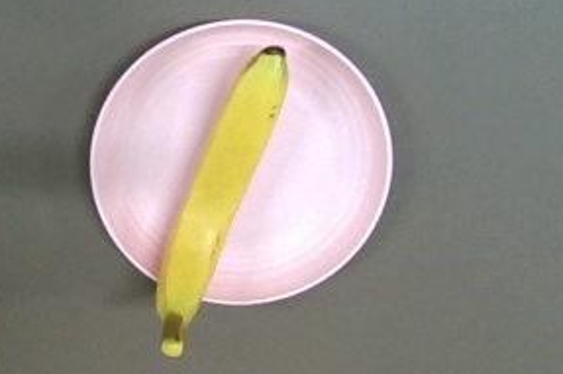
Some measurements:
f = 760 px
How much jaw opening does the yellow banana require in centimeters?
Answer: Close to 3.6 cm.
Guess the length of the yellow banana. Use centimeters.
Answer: Roughly 19.4 cm at its longest.
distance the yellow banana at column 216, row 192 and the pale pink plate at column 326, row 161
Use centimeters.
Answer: Just about 7.9 cm.
